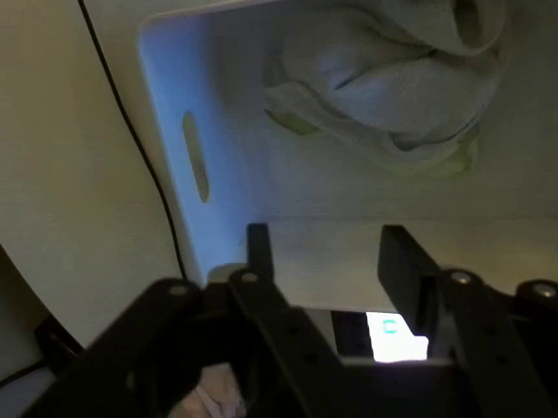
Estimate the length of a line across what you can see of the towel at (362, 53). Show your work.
Physical size ≈ 19.3 cm
Edges: (291, 29), (491, 97)
Size in pixels = √((491 − 291)² + (97 − 29)²) = 211 px
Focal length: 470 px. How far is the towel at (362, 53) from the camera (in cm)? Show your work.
Distance from the camera = focal length × physical size / size in pixels = 470 × 19.3 / 211 = 43.0 cm
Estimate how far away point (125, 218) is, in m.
0.720
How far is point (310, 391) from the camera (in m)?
0.077
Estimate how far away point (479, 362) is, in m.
0.087
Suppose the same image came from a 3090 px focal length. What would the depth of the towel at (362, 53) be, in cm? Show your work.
Distance from the camera = focal length × physical size / size in pixels = 3090 × 19.3 / 211 = 282.6 cm
